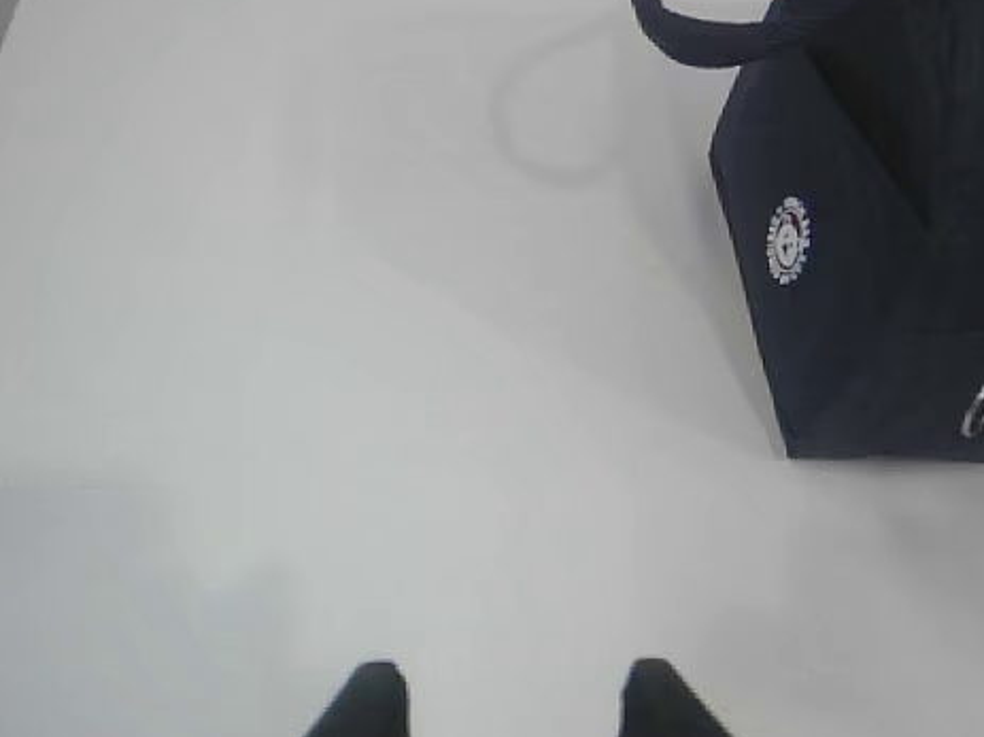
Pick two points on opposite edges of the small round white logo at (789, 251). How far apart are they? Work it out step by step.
True size ≈ 3.3 cm
Edge pixels: (789, 198), (789, 283)
Size in the image = 283 - 198 = 85 px
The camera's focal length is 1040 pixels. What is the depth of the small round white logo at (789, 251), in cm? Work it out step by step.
Distance from the camera = focal length * true size / size in the image = 1040 * 3.3 / 85 = 40.4 cm
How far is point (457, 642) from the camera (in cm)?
38.1
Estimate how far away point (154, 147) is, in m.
0.548
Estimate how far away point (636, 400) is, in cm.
45.3
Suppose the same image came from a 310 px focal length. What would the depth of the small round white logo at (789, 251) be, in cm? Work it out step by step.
Distance from the camera = focal length * true size / size in the image = 310 * 3.3 / 85 = 12.0 cm
